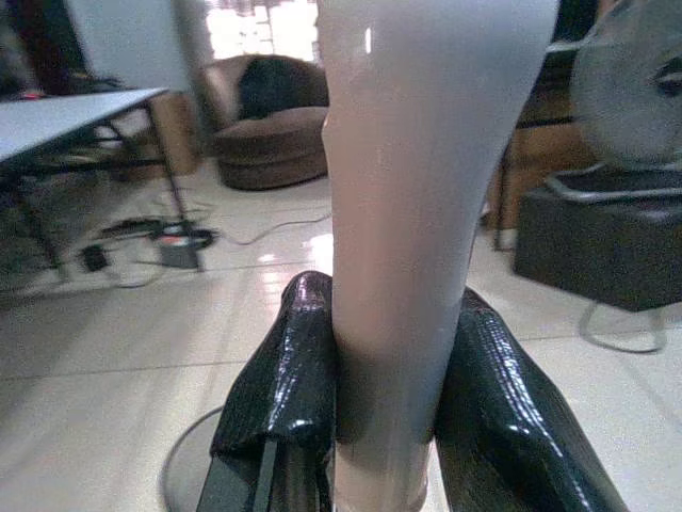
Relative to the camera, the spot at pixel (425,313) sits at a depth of 6.2 cm.
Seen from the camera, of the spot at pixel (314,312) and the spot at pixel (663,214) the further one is the spot at pixel (663,214).
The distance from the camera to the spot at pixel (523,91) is 6.4 cm.
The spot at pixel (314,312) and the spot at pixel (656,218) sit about 121.6 cm from each other.
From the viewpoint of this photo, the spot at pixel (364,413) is 7.2 cm away.
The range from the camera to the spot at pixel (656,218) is 102.7 cm.
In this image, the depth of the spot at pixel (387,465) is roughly 7.9 cm.
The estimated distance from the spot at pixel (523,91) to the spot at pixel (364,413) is 5.6 cm.
